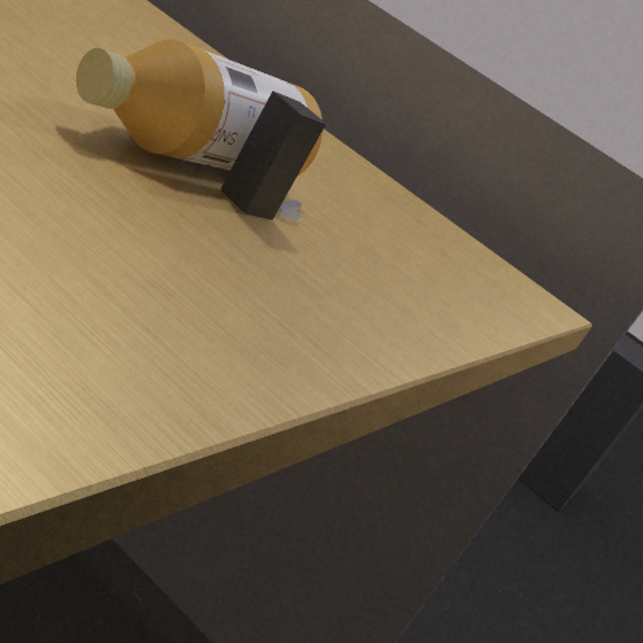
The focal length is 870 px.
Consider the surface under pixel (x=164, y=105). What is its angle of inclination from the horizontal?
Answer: Around 85°
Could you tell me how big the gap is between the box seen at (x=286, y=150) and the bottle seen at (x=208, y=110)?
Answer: Around 0.3 inches
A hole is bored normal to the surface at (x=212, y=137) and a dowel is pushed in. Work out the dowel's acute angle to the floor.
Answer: Around 9°
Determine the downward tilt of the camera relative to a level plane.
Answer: Around 20°
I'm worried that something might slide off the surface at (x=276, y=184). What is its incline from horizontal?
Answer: Around 90°
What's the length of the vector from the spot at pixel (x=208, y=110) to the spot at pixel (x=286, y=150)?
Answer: Around 1.9 inches
